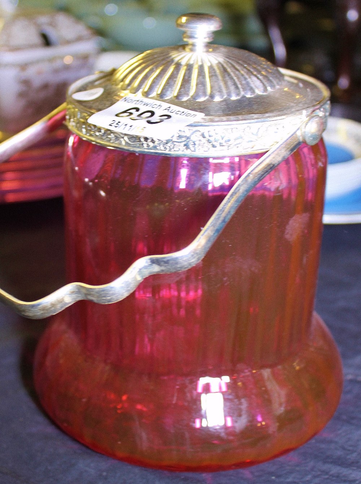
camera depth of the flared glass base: 445 millimeters
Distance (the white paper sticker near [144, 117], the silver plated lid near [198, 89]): 32 millimeters
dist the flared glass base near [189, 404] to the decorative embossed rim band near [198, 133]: 126 millimeters
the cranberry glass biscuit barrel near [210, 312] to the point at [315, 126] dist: 96 millimeters
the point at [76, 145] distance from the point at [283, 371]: 147 millimeters
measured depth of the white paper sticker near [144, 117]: 423 millimeters
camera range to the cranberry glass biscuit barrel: 440 millimeters
